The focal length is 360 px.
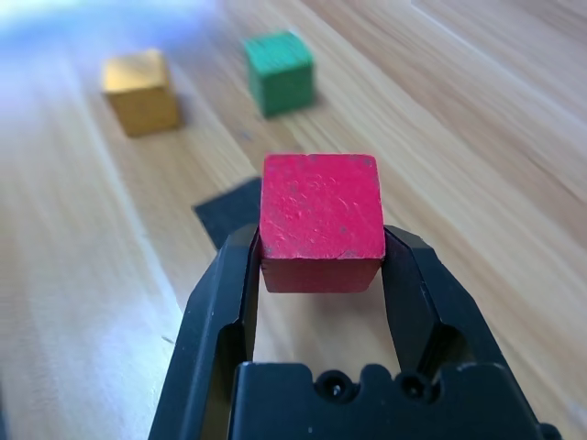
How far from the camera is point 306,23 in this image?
0.333 meters

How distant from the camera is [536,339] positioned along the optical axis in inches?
7.21

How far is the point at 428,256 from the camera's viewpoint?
103 mm

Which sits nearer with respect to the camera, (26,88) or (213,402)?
(213,402)

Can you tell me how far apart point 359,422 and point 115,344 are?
16.8cm

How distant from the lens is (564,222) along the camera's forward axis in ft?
0.724

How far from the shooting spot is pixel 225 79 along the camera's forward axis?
0.295 metres

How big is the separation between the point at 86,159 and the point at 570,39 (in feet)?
1.358

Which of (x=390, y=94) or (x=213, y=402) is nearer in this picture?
(x=213, y=402)

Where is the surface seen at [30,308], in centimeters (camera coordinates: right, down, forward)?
(-14.1, 4.8, 19.5)

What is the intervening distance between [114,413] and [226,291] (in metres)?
0.128

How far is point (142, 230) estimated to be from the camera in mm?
222

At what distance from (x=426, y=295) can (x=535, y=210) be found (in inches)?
7.28

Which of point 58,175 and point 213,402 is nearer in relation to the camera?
point 213,402

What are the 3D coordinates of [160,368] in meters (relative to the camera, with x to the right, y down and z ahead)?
(-0.063, 0.074, 0.179)

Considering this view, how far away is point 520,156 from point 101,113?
30.7cm

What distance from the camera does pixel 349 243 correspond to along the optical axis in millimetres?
115

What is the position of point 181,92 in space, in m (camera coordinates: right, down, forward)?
(-0.085, -0.102, 0.286)

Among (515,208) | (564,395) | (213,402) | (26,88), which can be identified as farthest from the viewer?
(26,88)

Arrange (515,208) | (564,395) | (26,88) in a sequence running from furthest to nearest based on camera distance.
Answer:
(26,88)
(515,208)
(564,395)

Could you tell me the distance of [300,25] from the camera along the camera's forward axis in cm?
33.2

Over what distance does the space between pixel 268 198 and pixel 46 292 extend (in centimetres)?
15.8

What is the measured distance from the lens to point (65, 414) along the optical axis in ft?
0.552
